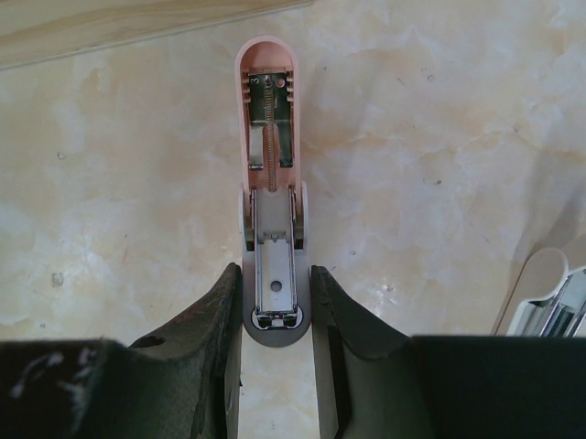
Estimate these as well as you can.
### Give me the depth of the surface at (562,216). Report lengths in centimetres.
17.7 centimetres.

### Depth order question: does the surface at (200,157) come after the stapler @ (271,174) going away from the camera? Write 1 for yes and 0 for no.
1

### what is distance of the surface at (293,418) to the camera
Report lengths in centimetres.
18.2 centimetres.

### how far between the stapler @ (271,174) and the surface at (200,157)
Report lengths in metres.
0.056 metres.

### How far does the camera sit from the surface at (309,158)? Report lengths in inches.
6.9 inches.

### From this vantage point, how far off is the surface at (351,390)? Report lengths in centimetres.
5.9 centimetres.

